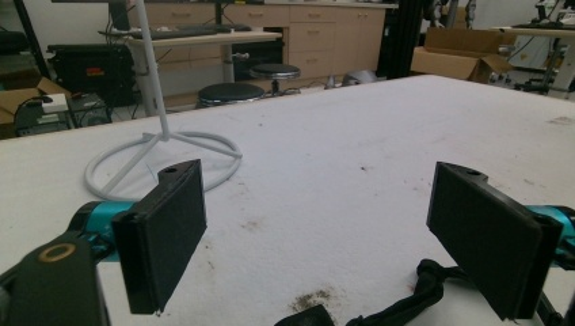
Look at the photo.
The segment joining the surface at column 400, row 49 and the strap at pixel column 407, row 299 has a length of 1.974m.
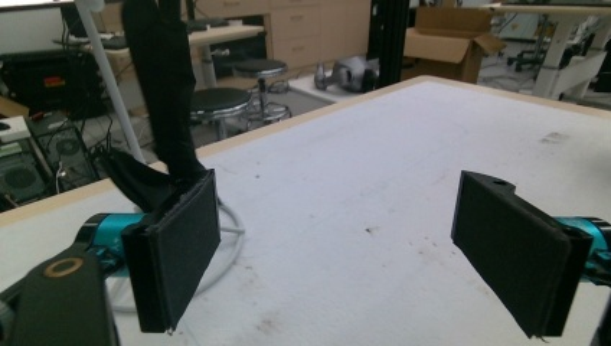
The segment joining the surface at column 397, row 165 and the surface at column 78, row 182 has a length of 1.614m.
